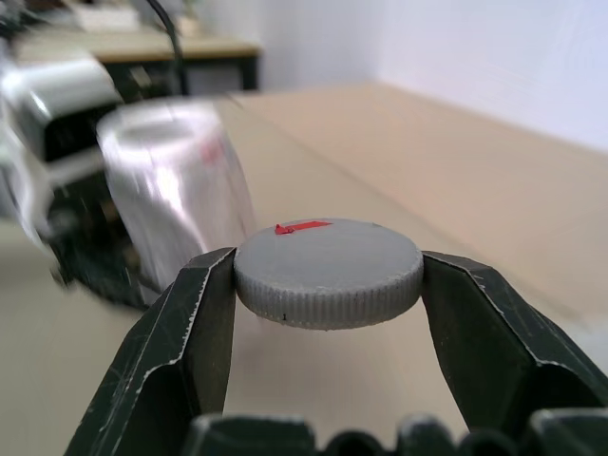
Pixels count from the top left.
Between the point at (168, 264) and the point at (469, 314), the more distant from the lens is the point at (168, 264).
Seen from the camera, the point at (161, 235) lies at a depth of 0.145m.
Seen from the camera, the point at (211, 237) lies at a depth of 0.146m.
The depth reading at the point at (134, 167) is 0.130m.
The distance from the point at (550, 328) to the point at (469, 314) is 0.014m.
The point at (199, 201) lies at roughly 0.142m from the camera.
